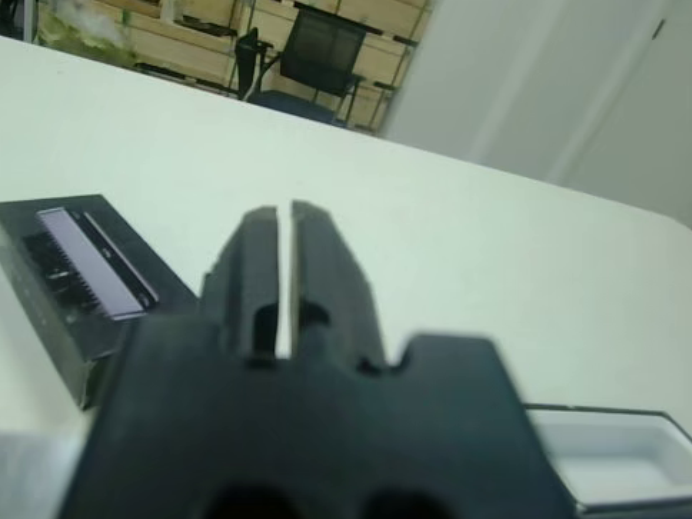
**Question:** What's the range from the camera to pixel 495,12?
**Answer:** 254 cm

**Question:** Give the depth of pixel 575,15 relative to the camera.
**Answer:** 260 cm

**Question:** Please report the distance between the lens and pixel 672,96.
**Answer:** 253 cm

